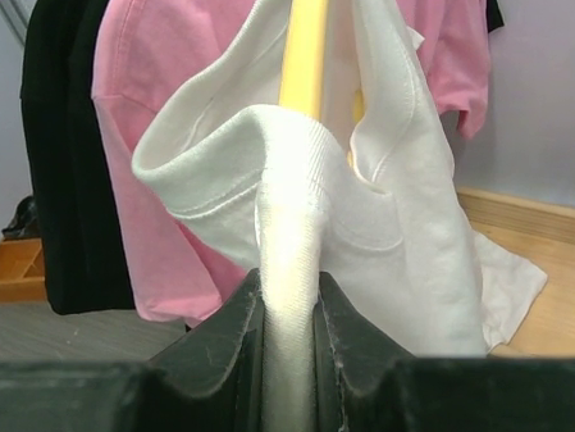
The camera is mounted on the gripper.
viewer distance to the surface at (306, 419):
10.2 centimeters
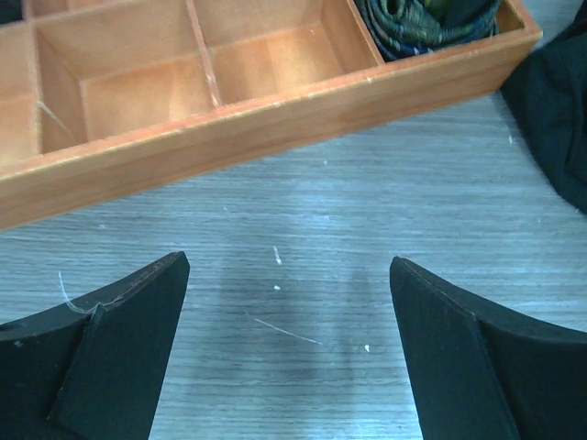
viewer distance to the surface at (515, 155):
21.9 centimeters
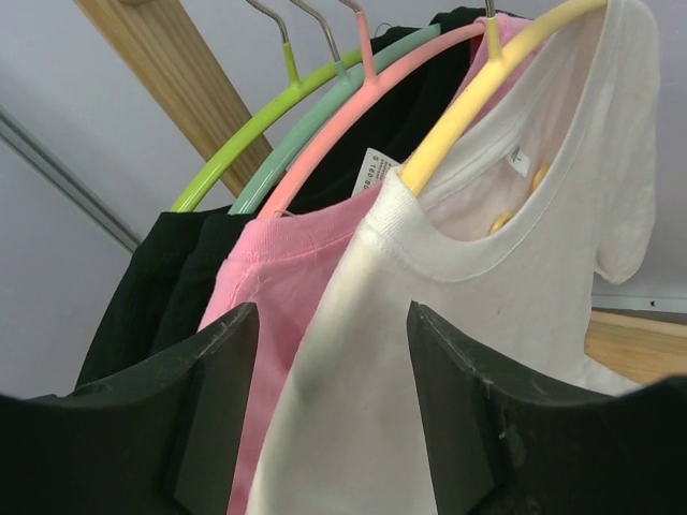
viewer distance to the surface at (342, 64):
19.5 centimeters
